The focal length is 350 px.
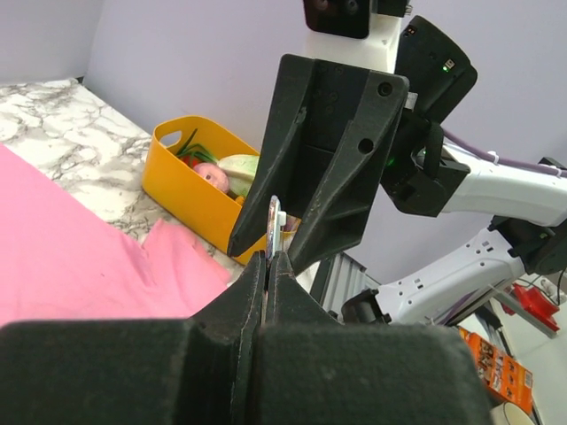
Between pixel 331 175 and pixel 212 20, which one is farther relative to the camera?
pixel 212 20

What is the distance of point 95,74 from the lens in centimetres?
82.5

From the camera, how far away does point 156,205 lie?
0.64 metres

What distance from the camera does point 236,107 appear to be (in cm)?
76.4

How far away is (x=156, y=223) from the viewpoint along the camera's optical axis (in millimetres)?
593

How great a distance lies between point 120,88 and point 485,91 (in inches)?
31.06

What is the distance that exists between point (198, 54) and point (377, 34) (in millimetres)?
639

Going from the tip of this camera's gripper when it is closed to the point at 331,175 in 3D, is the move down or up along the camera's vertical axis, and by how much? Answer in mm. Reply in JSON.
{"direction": "up", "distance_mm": 40}

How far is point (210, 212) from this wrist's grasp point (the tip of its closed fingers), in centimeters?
46.2

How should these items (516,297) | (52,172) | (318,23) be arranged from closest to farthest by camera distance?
(318,23) < (52,172) < (516,297)

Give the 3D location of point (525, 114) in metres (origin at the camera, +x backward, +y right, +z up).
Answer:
(-0.634, 0.443, 0.189)

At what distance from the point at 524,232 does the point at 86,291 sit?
568 millimetres

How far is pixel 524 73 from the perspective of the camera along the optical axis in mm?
608

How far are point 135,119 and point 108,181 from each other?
296mm

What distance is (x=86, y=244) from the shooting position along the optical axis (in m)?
0.49

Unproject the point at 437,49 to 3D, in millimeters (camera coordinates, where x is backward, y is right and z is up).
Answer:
(-244, 107, 119)

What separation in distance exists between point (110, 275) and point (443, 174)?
43.9 centimetres

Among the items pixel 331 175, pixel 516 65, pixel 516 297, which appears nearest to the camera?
pixel 331 175

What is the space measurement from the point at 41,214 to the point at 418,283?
54.9 centimetres

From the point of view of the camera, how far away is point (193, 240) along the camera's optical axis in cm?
60.2

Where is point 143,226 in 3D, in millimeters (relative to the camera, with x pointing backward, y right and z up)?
(-583, -241, -16)

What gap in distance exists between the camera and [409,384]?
30 mm

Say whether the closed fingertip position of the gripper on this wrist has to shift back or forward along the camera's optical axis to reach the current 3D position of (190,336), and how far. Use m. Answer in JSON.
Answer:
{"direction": "back", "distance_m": 0.111}

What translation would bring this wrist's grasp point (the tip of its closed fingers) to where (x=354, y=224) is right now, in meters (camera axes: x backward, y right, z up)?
(-0.066, 0.049, 0.014)

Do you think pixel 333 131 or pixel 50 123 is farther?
pixel 50 123

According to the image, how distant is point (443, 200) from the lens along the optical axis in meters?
0.32

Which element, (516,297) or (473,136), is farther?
(516,297)
